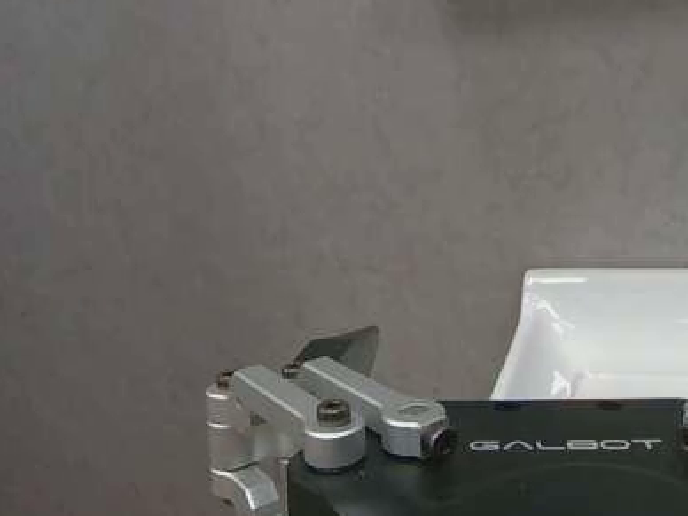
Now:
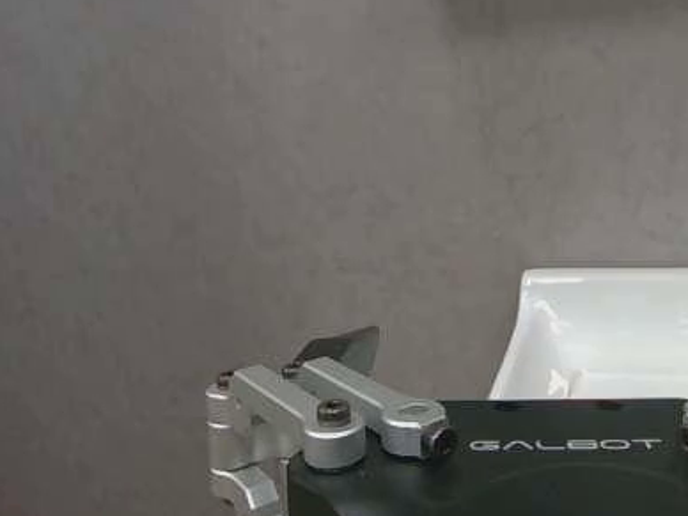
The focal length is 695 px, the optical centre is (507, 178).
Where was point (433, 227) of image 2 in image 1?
[435, 227]
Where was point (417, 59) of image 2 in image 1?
[419, 57]
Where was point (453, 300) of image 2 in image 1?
[454, 300]
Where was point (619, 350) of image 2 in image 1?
[622, 351]
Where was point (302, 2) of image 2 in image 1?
out of view
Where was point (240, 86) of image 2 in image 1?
[241, 83]
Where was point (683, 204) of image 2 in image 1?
[687, 204]
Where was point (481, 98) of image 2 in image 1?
[483, 96]
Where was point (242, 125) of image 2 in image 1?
[242, 123]
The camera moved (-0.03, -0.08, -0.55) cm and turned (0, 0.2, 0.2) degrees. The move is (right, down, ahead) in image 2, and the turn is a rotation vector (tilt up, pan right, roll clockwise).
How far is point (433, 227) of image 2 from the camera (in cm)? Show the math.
In image 1: (435, 227)
Lens distortion: small
Corrected for the turn = (435, 227) rotated by (0, -0.2, -0.2) degrees = (433, 227)
Disparity in x = 433 − 433 = 0 px, too small to triangulate
Estimated depth ≈ 71.5 cm
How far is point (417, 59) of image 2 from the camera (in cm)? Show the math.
In image 1: (419, 57)
Lens distortion: small
Corrected for the turn = (419, 57) rotated by (0, -0.2, -0.2) degrees = (416, 57)
Disparity in y = 57 − 59 = -2 px, too small to triangulate
Estimated depth ≈ 66.5 cm
